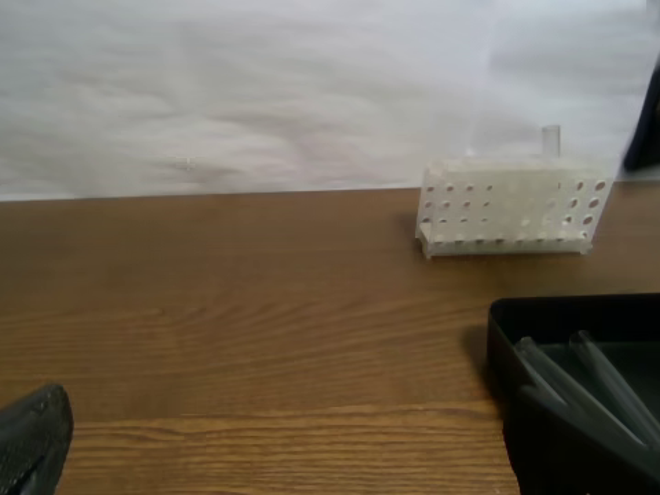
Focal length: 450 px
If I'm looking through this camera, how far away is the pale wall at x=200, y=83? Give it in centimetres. roughly 54.7 centimetres
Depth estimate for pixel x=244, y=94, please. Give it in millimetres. roughly 561 millimetres
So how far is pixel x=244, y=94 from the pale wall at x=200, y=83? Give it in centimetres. roughly 5.6 centimetres
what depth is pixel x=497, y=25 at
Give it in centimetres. roughly 56.4 centimetres
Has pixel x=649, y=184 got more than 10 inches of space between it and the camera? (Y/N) Y
